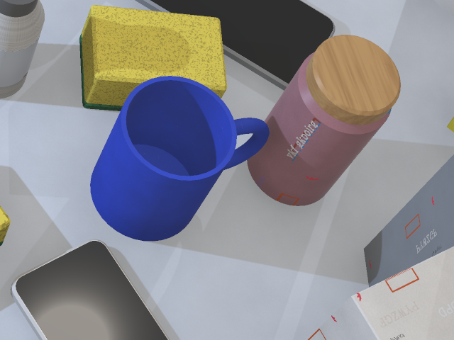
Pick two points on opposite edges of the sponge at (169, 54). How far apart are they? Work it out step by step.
Physical size ≈ 9.5 cm
Endpoints: (80, 59), (222, 52)
Apparent size = √((222 − 80)² + (59 − 52)²) = 142 px
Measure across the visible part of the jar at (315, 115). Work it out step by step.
Physical size ≈ 6.1 cm
Endpoints: (282, 93), (363, 147)
Apparent size = √((363 − 282)² + (147 − 93)²) = 97 px
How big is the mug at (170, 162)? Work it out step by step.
Physical size ≈ 10.9 cm
Endpoints: (126, 236), (213, 92)
Apparent size = √((213 − 126)² + (236 − 92)²) = 168 px
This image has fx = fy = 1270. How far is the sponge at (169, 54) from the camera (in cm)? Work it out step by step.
Distance from the camera = focal length × physical size / apparent size = 1270 × 9.5 / 142 = 85.0 cm
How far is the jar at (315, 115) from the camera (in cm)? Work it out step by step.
Distance from the camera = focal length × physical size / apparent size = 1270 × 6.1 / 97 = 79.9 cm
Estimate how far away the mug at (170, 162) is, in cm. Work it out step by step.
Distance from the camera = focal length × physical size / apparent size = 1270 × 10.9 / 168 = 82.4 cm
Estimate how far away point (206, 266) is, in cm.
81.0
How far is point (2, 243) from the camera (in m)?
0.771
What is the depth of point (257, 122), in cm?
78.5
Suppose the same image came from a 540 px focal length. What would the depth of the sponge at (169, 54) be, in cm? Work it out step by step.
Distance from the camera = focal length × physical size / apparent size = 540 × 9.5 / 142 = 36.1 cm
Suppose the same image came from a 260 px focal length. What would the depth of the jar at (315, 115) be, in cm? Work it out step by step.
Distance from the camera = focal length × physical size / apparent size = 260 × 6.1 / 97 = 16.4 cm
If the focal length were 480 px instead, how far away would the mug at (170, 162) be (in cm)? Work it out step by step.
Distance from the camera = focal length × physical size / apparent size = 480 × 10.9 / 168 = 31.1 cm
